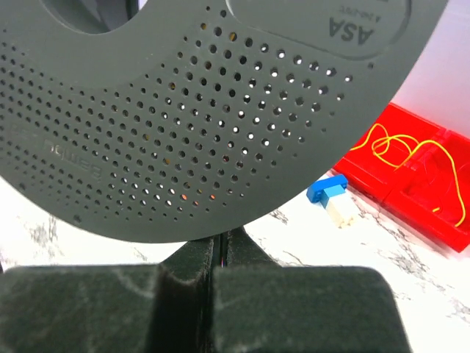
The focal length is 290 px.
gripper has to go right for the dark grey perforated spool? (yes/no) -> No
